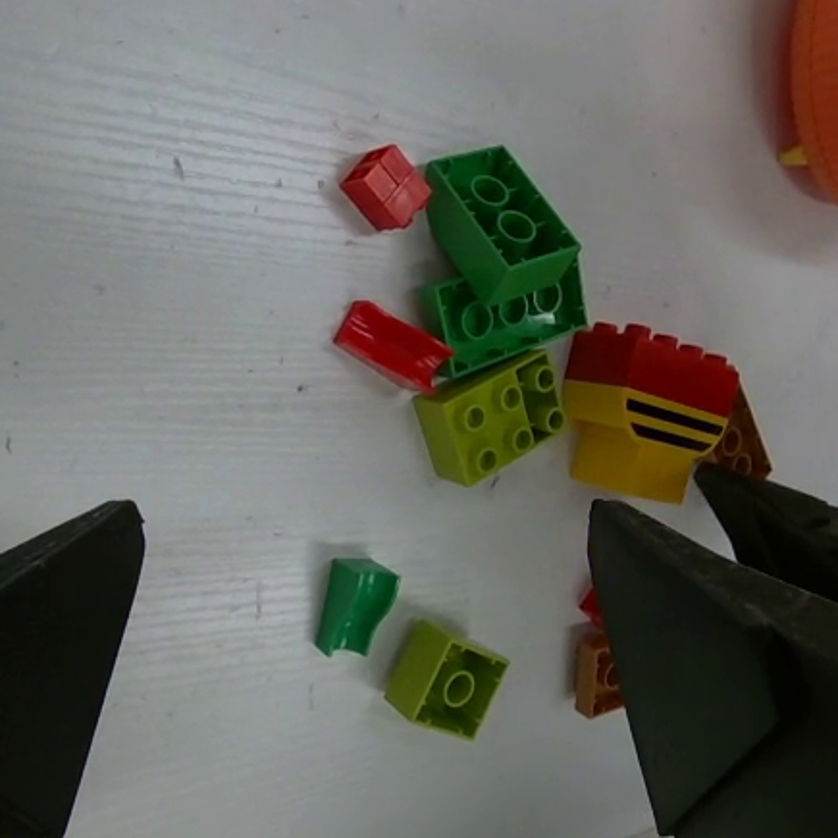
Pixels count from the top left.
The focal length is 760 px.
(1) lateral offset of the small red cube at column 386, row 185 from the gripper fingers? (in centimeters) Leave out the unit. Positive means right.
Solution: 0.5
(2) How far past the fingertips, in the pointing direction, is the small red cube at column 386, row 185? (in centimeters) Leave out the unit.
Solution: 12.0
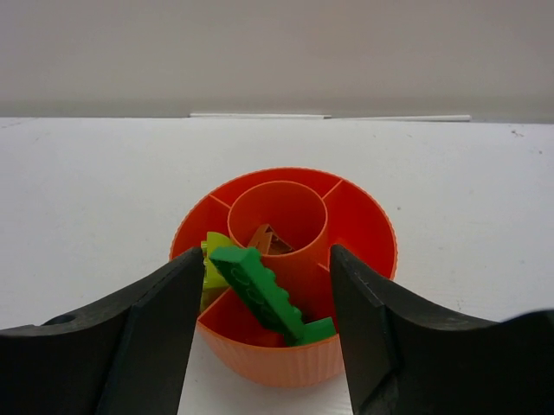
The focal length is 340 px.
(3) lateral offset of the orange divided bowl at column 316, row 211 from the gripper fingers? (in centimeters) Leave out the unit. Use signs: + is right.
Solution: 3.0
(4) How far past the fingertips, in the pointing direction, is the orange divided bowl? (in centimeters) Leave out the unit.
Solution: 6.3
